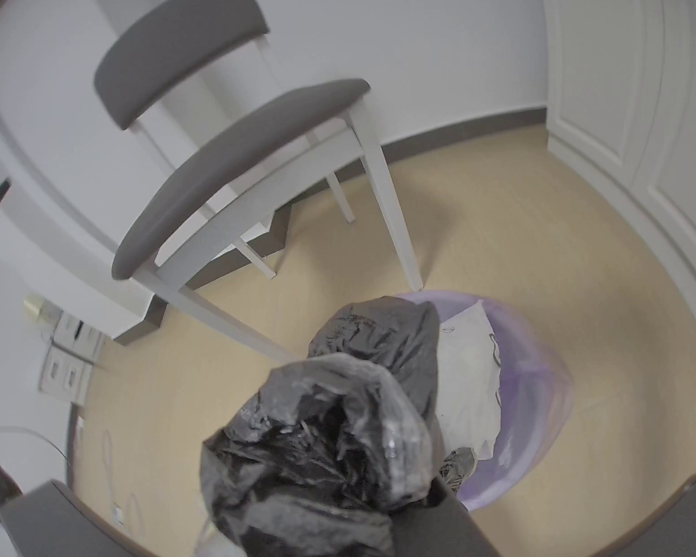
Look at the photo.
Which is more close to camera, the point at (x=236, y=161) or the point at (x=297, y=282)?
point at (x=236, y=161)
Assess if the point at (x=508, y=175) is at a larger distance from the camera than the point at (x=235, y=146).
yes
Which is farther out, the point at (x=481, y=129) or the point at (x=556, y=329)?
point at (x=481, y=129)
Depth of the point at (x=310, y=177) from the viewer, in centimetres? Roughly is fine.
28
